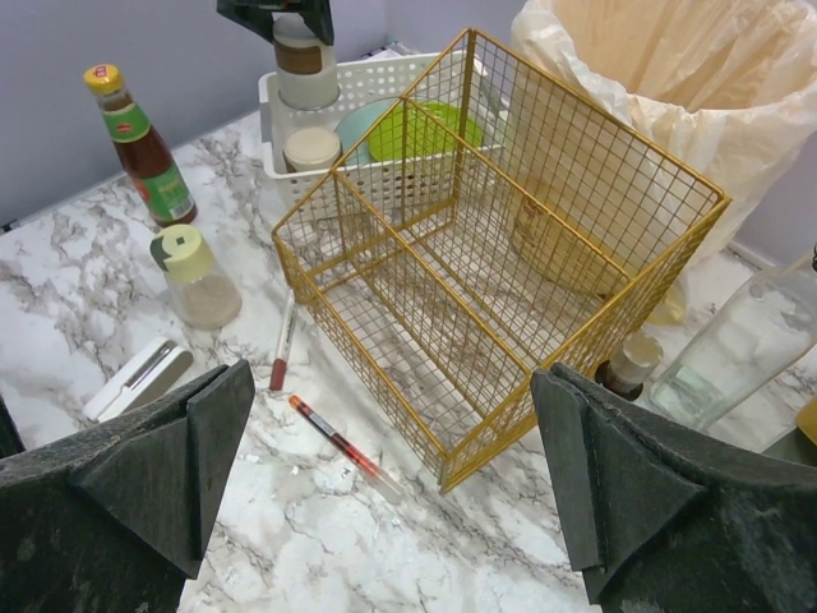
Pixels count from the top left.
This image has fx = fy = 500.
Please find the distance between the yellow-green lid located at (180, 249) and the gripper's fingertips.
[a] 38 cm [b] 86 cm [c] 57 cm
[a]
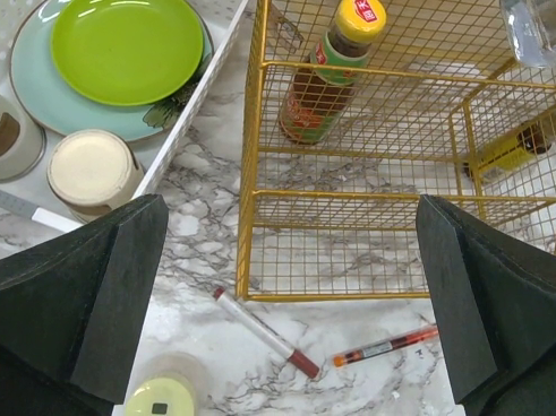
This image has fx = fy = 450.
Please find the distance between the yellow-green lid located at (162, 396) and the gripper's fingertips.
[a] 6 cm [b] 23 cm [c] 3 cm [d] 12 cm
[b]
